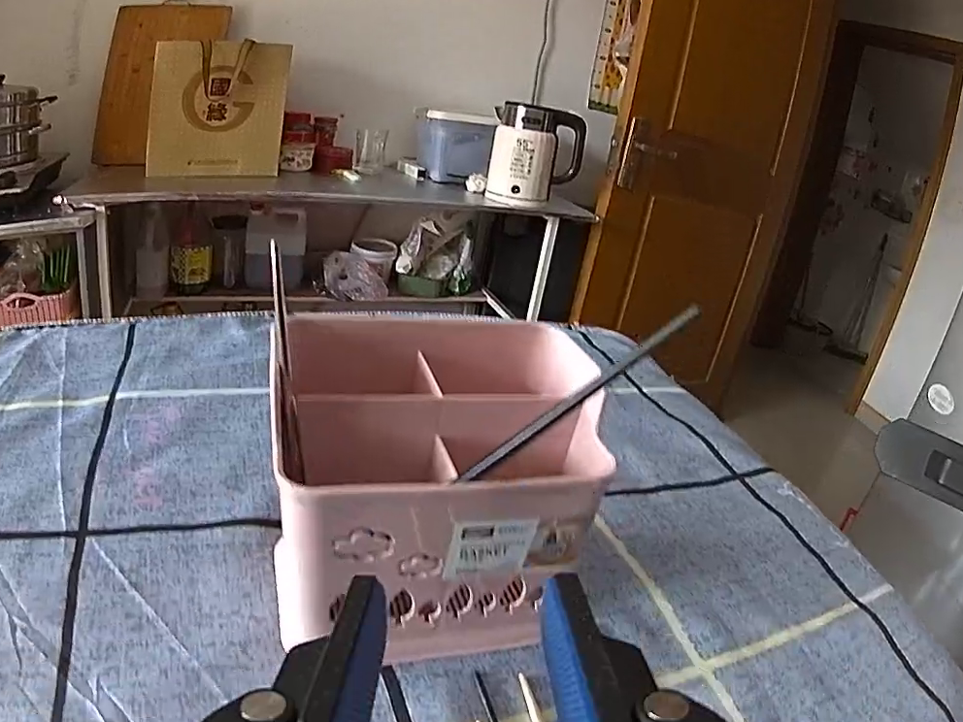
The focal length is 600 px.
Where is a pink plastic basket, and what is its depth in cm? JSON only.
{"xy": [401, 404], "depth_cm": 26.0}
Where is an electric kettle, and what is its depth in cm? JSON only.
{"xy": [519, 176], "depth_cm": 124.2}
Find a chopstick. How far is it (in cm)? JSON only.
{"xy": [536, 719], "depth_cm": 26.3}
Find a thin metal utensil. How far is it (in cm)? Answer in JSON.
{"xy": [568, 404], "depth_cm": 21.5}
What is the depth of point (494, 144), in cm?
125.9
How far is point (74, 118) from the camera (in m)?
1.155
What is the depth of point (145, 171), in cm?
116.6
